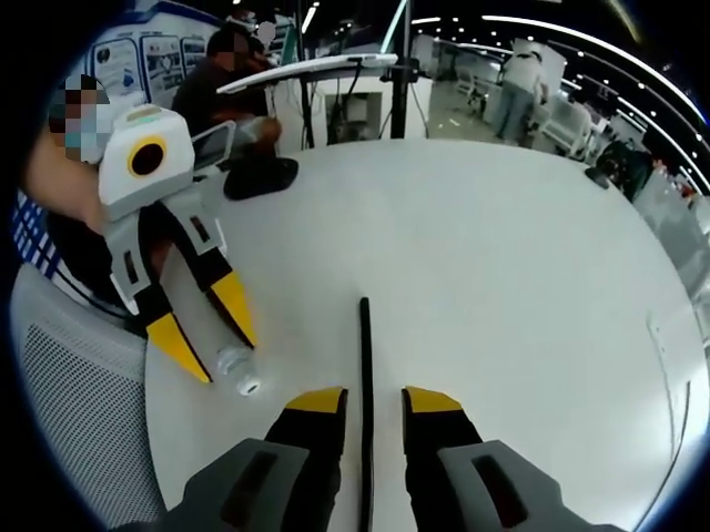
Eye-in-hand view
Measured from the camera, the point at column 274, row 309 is 0.164 m away.
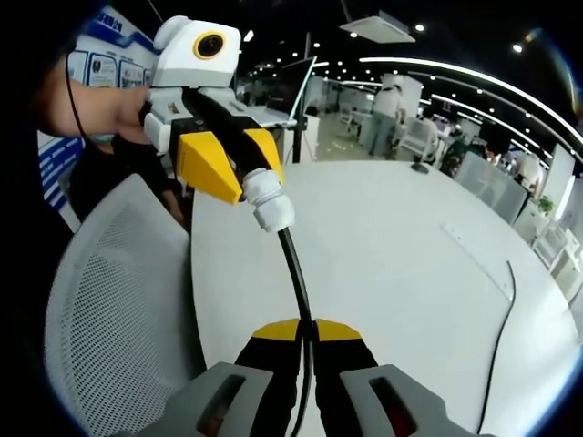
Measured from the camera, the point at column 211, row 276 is 0.266 m away.
